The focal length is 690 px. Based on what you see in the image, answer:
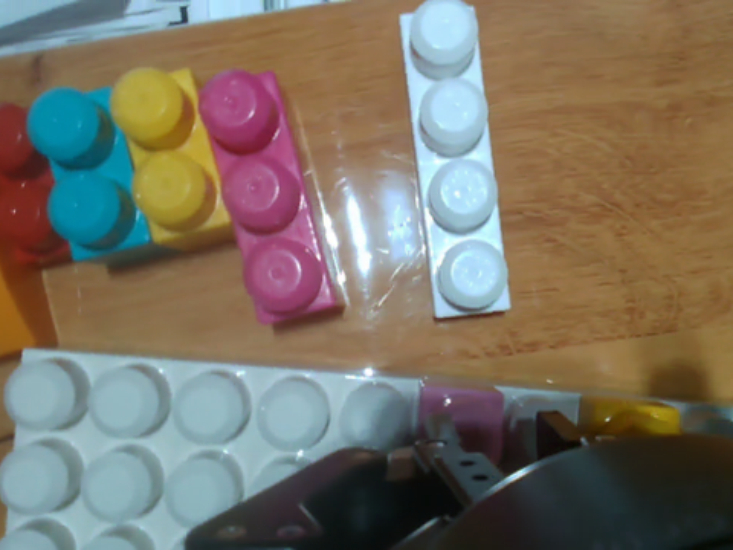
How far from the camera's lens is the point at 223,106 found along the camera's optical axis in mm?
248

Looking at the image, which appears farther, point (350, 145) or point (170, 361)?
point (350, 145)

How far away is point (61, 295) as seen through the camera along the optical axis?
0.304 m

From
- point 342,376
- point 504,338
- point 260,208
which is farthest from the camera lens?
point 504,338

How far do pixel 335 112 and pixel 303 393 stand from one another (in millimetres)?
125

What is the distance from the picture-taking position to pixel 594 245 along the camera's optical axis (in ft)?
0.975

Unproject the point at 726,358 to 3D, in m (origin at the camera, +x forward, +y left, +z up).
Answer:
(0.293, -0.153, -0.035)

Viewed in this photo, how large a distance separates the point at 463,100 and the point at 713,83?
0.120 m

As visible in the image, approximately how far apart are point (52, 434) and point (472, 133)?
200 mm

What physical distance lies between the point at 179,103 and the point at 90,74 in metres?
0.083

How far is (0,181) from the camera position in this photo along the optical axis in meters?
0.281

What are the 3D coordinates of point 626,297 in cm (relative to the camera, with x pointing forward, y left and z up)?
(29.5, -11.2, -1.0)

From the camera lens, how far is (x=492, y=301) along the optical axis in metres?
0.263

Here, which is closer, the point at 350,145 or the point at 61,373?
the point at 61,373

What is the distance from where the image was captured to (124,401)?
0.853 ft

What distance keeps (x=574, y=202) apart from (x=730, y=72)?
8.8cm

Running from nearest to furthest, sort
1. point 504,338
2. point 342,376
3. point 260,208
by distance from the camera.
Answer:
point 260,208
point 342,376
point 504,338

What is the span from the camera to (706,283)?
0.294m

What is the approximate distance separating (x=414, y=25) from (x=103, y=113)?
124 mm

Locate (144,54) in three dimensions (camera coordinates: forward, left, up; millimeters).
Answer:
(310, 98, 98)

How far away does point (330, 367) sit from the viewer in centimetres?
29.8

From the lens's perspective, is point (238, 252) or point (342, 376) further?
point (238, 252)

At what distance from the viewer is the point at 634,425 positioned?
0.742 ft
